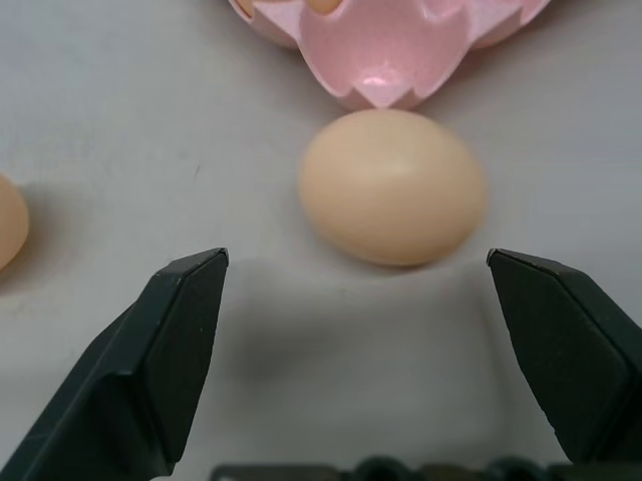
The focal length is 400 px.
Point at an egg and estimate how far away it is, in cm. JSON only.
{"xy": [393, 189], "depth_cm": 8.9}
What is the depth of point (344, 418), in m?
0.090
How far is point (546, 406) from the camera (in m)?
0.078
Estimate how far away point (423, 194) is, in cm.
8.9
